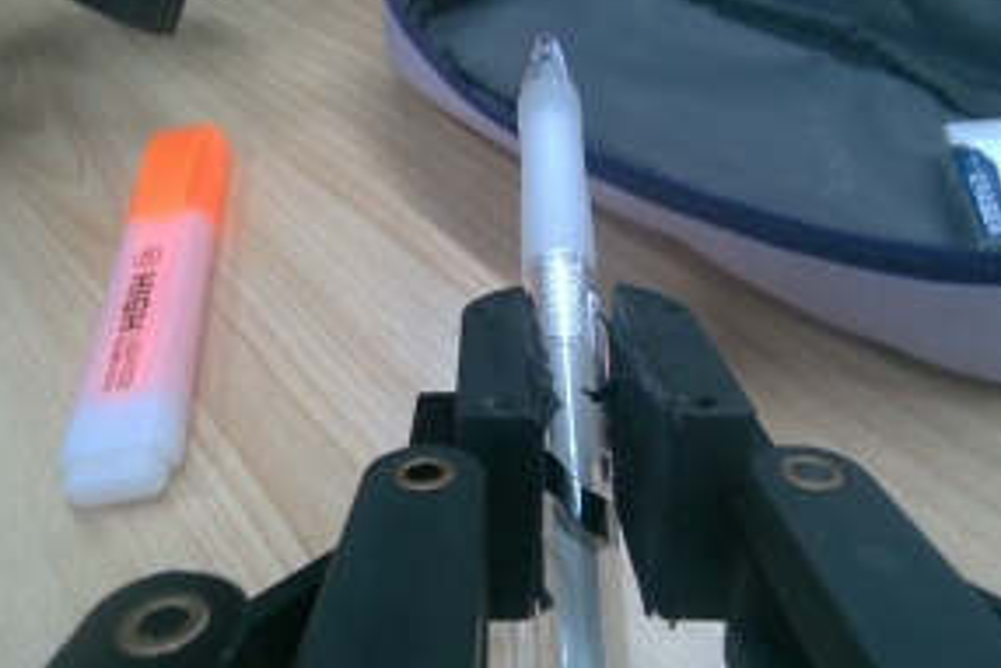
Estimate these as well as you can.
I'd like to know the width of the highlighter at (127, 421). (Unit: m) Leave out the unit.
0.023

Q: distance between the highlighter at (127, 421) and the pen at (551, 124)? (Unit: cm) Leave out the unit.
11.4

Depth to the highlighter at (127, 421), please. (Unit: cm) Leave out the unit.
16.4

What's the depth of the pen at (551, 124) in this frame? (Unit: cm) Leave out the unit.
11.7

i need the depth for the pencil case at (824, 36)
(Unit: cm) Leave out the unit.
23.5

